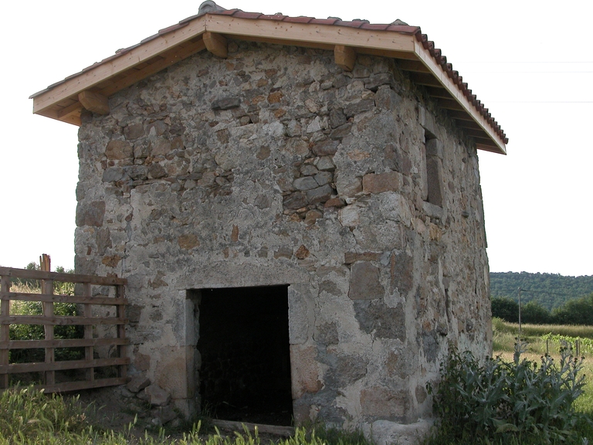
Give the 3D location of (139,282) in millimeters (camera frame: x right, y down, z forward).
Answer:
(-1758, 670, 6863)

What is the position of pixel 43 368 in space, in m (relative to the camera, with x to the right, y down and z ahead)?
(-2.43, 1.41, 5.90)

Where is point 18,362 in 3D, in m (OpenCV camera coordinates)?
(-2.85, 1.43, 6.27)

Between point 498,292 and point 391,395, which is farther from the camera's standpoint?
point 498,292

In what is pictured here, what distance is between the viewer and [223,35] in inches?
263

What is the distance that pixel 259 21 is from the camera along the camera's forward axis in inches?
244

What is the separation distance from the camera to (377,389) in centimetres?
556

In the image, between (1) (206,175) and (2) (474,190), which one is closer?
(1) (206,175)

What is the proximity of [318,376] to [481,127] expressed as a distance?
415cm

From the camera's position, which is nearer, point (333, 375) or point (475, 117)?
point (333, 375)

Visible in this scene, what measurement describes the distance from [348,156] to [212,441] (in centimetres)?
288

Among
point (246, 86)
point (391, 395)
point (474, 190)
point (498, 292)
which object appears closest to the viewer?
point (391, 395)

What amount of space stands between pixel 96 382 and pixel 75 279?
3.62 ft

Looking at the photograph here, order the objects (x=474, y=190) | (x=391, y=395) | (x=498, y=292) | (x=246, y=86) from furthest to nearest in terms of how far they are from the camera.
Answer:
(x=498, y=292)
(x=474, y=190)
(x=246, y=86)
(x=391, y=395)

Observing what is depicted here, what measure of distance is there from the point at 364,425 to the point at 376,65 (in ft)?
11.2

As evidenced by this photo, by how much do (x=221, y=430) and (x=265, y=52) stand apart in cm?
402

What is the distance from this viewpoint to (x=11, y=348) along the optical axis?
5.70 metres

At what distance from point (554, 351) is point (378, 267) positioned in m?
14.0

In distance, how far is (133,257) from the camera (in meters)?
6.94

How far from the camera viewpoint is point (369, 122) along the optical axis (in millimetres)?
5949

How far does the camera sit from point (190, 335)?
6.62m

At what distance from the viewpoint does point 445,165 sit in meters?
7.52

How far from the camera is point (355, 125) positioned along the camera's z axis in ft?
19.7
